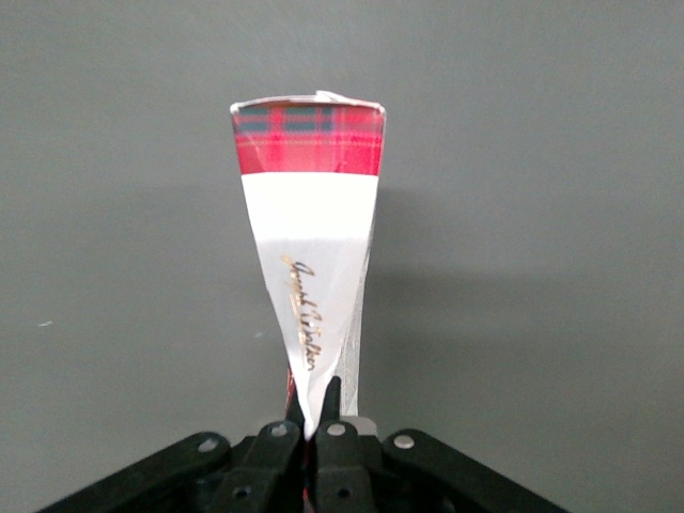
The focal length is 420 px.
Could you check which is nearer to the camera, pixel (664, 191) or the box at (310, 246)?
box at (310, 246)

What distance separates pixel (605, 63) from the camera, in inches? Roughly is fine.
13

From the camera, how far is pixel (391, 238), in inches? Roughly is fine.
14

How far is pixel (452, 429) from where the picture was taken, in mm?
408

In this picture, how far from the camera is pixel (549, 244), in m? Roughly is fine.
0.36

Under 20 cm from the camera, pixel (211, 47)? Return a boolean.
false

